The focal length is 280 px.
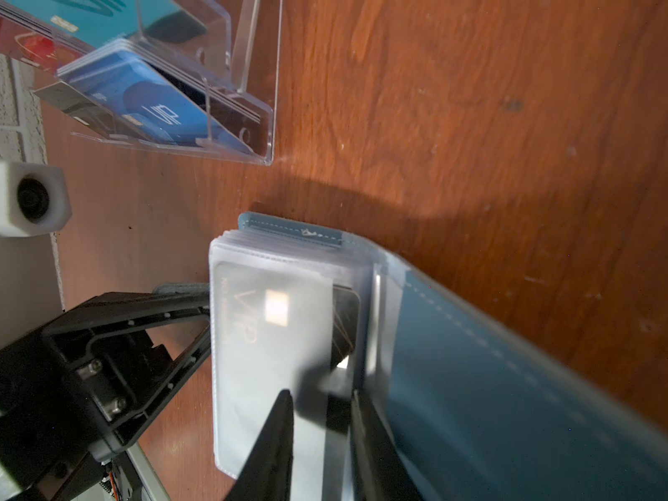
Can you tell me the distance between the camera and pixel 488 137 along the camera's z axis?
7.8 centimetres

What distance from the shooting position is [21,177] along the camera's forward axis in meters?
0.114

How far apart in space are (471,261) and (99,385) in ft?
0.537

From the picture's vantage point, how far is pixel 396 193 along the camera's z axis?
9.5 centimetres

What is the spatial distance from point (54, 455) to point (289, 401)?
110 mm

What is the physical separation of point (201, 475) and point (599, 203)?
0.939ft

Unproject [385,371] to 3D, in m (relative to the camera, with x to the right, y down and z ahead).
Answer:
(0.015, 0.033, 0.084)

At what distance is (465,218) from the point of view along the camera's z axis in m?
0.084

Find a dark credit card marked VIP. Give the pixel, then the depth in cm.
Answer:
(344, 320), 8.4 cm

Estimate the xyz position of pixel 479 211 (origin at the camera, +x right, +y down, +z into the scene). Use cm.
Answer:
(4.1, -1.0, 8.2)

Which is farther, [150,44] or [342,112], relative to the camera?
[342,112]

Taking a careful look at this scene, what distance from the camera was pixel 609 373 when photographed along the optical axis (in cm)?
7.1

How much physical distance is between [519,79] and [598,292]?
52 mm

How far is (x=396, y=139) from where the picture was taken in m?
0.093

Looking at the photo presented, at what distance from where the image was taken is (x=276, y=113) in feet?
0.398

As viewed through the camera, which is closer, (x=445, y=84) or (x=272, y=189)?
(x=445, y=84)

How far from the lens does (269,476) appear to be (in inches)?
2.40

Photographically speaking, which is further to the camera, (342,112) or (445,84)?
(342,112)
